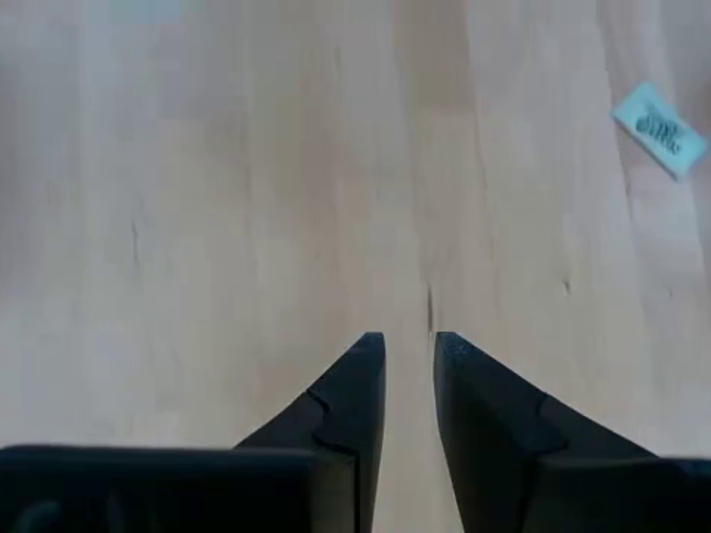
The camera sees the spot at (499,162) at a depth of 0.297 metres.
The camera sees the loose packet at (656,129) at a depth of 0.314 metres.
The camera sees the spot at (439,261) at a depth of 0.284 metres.
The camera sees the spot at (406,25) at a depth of 0.302 metres.
